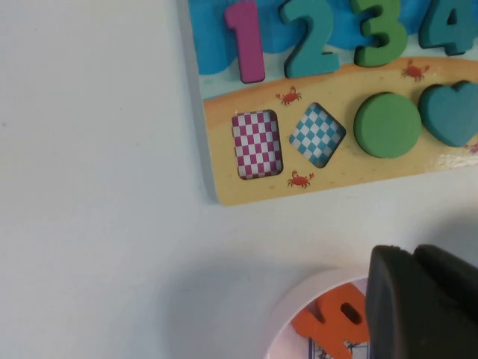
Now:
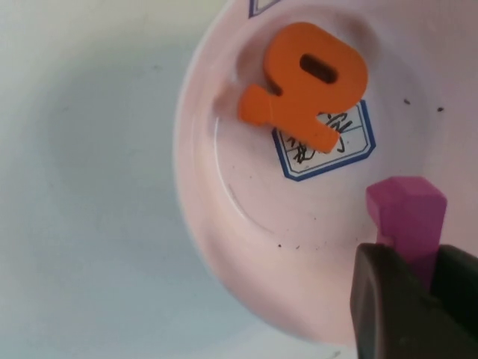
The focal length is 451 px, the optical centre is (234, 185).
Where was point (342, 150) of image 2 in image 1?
out of view
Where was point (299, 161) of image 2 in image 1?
out of view
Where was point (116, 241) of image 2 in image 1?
out of view
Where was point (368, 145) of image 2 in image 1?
out of view
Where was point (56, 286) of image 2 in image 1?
out of view
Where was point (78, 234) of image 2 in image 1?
out of view
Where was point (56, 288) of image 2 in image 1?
out of view
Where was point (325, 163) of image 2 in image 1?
out of view
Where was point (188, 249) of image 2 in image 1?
out of view
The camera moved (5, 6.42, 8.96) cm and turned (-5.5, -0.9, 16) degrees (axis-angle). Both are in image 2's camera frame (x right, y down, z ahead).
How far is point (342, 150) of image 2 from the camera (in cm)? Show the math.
Match in image 1: out of view, so can't triangulate
Depth ~ 17.5 cm
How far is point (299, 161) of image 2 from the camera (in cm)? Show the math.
Match in image 1: out of view, so can't triangulate
Depth ~ 17.3 cm
